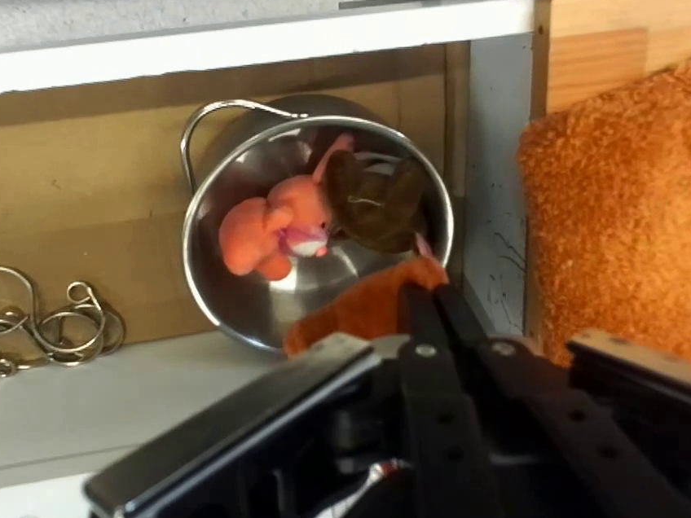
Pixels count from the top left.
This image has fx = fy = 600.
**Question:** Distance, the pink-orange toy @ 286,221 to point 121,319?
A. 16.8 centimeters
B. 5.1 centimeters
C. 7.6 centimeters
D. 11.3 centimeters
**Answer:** D.

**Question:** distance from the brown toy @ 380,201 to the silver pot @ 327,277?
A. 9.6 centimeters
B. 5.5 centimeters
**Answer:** B.

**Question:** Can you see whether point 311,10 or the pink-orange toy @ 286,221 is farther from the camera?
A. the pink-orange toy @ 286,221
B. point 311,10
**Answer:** B.

